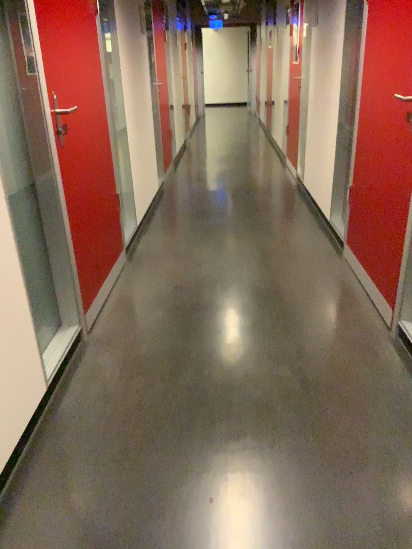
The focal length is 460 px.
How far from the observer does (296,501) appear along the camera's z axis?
1.38 meters

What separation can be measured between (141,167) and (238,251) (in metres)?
1.30

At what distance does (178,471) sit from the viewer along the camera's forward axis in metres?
1.50

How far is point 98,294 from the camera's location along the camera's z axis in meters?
2.59

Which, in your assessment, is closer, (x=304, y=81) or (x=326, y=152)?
(x=326, y=152)

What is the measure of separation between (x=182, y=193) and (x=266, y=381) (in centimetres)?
316

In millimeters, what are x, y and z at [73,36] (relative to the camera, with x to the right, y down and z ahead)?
(-621, -1091, 2160)

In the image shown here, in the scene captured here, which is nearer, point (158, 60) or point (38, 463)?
point (38, 463)

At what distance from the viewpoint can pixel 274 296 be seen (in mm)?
2629

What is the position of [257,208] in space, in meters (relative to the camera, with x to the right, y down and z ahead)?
(0.48, -0.56, 4.23)

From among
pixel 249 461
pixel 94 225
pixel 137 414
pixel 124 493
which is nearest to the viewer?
pixel 124 493

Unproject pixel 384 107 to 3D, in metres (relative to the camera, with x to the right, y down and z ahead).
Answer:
(0.87, -0.78, 2.22)

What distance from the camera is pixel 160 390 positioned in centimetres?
190

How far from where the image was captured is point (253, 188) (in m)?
4.88

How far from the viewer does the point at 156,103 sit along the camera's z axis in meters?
4.60

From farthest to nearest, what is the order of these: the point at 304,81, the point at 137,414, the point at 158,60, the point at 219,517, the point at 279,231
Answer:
1. the point at 158,60
2. the point at 304,81
3. the point at 279,231
4. the point at 137,414
5. the point at 219,517

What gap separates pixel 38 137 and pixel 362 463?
1.70m

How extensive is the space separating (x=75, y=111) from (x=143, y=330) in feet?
3.67

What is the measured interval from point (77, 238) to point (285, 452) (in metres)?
1.33

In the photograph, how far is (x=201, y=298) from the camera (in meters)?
2.63

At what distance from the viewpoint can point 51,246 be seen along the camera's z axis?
2.04m

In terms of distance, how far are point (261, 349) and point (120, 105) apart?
203 centimetres

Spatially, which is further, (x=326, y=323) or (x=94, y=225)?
(x=94, y=225)
